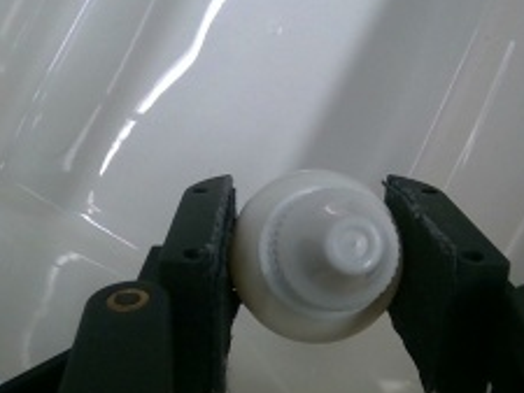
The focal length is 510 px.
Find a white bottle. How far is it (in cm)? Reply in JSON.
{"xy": [315, 245], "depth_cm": 8.0}
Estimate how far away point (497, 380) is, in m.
0.07
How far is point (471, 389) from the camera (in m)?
0.08
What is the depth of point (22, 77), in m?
0.21
